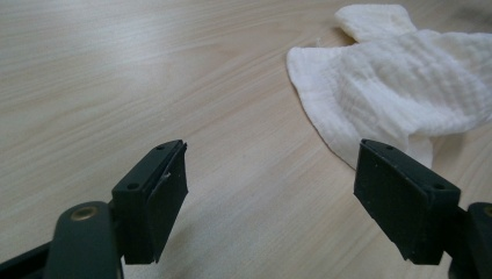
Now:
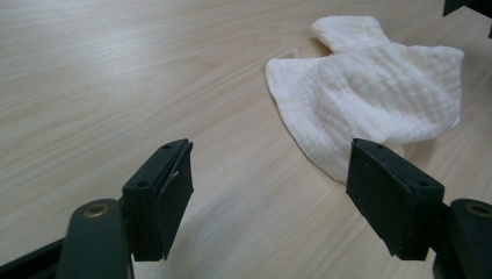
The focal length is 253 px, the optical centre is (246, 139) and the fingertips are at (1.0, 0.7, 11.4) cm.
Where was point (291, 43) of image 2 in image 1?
[313, 32]
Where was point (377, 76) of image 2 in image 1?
[408, 64]
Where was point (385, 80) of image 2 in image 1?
[417, 69]
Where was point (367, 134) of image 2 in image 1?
[395, 124]
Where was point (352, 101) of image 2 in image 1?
[379, 91]
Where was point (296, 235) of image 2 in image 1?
[318, 226]
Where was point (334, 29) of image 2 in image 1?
[359, 18]
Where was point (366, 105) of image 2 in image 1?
[394, 95]
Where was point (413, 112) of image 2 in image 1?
[446, 103]
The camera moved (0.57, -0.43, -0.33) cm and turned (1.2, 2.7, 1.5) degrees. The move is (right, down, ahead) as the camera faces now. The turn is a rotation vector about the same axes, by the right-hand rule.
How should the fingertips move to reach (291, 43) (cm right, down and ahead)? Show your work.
Same point in image 1: (313, 32)
Lens distortion: small
Corrected for the turn = (313, 32) rotated by (-1.2, -2.7, -1.5) degrees = (297, 38)
Shift in x = 297 − 291 = 6 px, too small to triangulate
Estimated depth ≈ 25.6 cm
Right of the camera = (x − centre x) × depth ÷ focal length = (291 − 246) × 25.6 ÷ 253 = 4.6 cm
Down from the camera = (y − centre y) × depth ÷ focal length = (43 − 139) × 25.6 ÷ 253 = -9.7 cm
Offset = (right, down, depth) − fingertips = (4.6, -9.7, 25.6) − (1.0, 0.7, 11.4) = (3.6, -10.4, 14.2) cm
If I closed now, would that point be between the fingertips? no
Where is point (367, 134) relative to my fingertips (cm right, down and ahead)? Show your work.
Same point in image 1: (395, 124)
Lens distortion: small, but the parallax is too slight for a reliable depth
Estimated depth ≈ 15.7 cm
Right of the camera = (x − centre x) × depth ÷ focal length = (367 − 246) × 15.7 ÷ 253 = 7.5 cm
Down from the camera = (y − centre y) × depth ÷ focal length = (134 − 139) × 15.7 ÷ 253 = -0.3 cm
Offset = (right, down, depth) − fingertips = (7.5, -0.3, 15.7) − (1.0, 0.7, 11.4) = (6.5, -1.0, 4.3) cm
If I closed now, would that point be between the fingertips? no
